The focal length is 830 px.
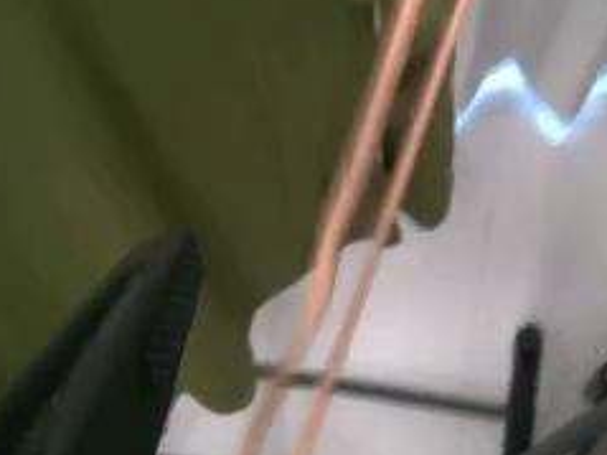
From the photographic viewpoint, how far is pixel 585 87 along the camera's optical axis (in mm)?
1153

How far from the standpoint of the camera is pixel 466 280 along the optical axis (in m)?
1.17

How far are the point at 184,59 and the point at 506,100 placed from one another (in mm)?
977

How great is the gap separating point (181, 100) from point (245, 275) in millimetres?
212

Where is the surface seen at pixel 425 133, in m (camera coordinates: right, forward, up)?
(0.086, 0.572, 0.066)

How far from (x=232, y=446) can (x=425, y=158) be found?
0.64 m

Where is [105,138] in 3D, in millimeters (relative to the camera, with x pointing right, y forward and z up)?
(-81, 367, 37)

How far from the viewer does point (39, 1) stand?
30.1 centimetres

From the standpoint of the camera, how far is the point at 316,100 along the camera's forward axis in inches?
18.28

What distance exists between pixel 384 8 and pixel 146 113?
11.6 cm

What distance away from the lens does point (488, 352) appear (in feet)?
3.71

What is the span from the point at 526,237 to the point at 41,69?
969 mm

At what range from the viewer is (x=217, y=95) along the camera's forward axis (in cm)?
40.1

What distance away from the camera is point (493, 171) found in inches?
48.37

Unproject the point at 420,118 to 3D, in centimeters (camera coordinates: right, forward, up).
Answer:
(7.7, 53.6, 7.1)

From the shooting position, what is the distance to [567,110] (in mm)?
1213

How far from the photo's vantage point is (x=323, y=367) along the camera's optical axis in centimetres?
114.1
